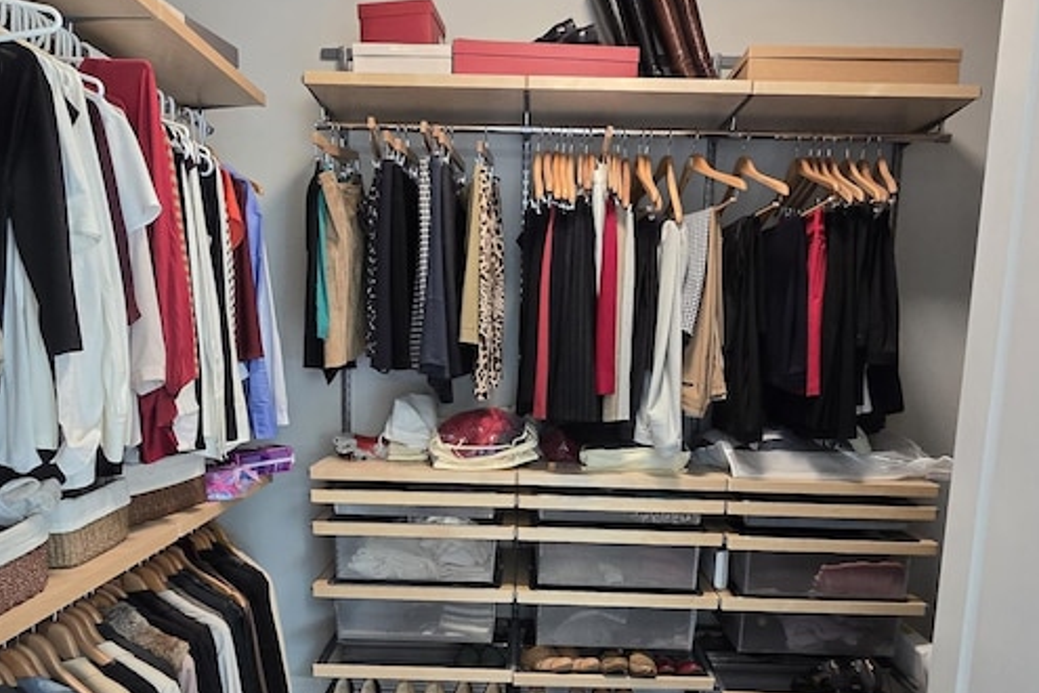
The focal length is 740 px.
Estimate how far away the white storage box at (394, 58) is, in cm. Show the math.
Edges: (350, 58), (451, 59)
Actual size ≈ 26.6 cm
Size in pixels = √((451 − 350)² + (59 − 58)²) = 101 px
Distance = focal length × actual size / size in pixels = 740 × 26.6 / 101 = 194.9 cm
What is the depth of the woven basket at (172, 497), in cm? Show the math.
Edges: (129, 513), (206, 490)
Actual size ≈ 18.6 cm
Size in pixels = √((206 − 129)² + (513 − 490)²) = 80 px
Distance = focal length × actual size / size in pixels = 740 × 18.6 / 80 = 172.1 cm
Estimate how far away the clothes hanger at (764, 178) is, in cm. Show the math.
Edges: (737, 161), (788, 196)
Actual size ≈ 17.8 cm
Size in pixels = √((788 − 737)² + (196 − 161)²) = 62 px
Distance = focal length × actual size / size in pixels = 740 × 17.8 / 62 = 212.5 cm
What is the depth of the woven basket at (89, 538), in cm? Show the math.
Edges: (49, 555), (129, 526)
Actual size ≈ 16.5 cm
Size in pixels = √((129 − 49)² + (555 − 526)²) = 85 px
Distance = focal length × actual size / size in pixels = 740 × 16.5 / 85 = 143.6 cm
